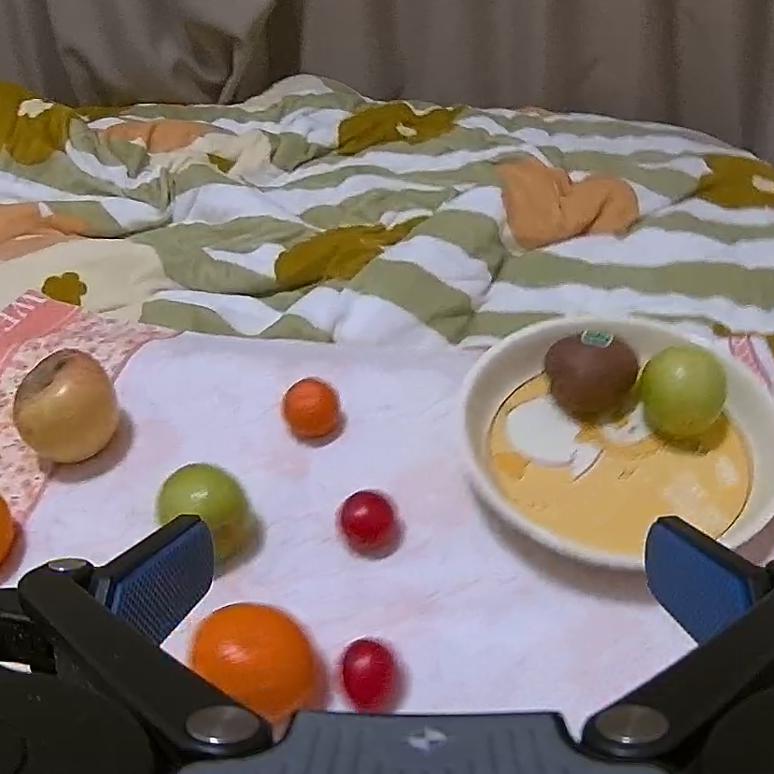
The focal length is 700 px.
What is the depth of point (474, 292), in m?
0.856
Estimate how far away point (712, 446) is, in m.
0.402
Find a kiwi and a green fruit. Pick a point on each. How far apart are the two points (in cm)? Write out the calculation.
Kiwi: pixel (588, 367), depth ≈ 41.3 cm
Green fruit: pixel (682, 387), depth ≈ 39.0 cm
Difference in the image plane ≈ 5.3 cm
Depth difference = 41.3 - 39.0 = 2.3 cm
Total distance = √(difference in the image plane² + depth difference²) = √(5.3² + 2.3²) = 5.8 cm
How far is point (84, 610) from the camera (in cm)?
7.7
